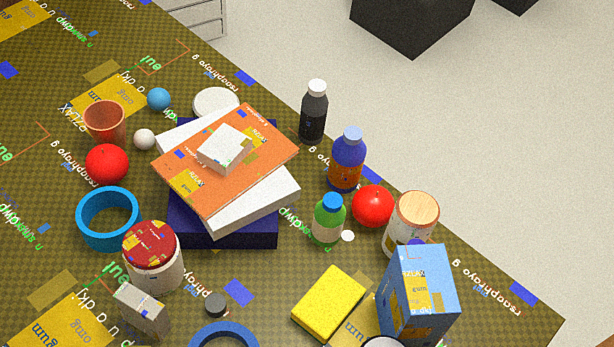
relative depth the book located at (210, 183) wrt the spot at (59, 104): -19 cm
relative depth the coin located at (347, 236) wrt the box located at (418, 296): 23 cm
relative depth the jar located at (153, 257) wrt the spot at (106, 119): -21 cm
